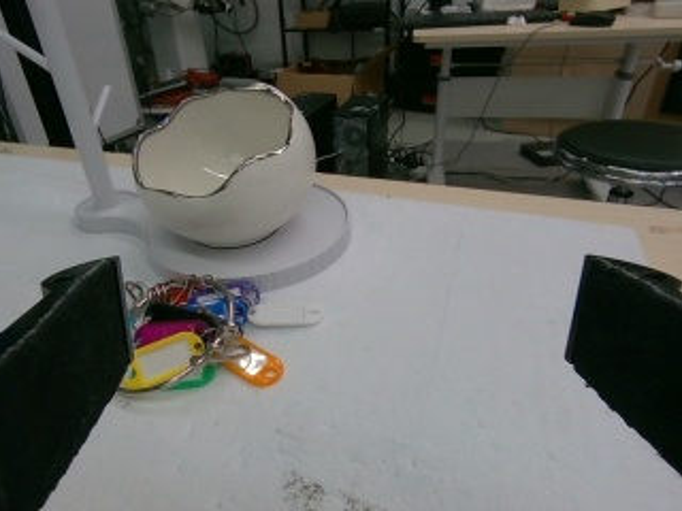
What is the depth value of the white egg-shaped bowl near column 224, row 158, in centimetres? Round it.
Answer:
Roughly 39 cm.
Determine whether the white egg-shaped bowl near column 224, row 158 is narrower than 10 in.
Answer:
Yes.
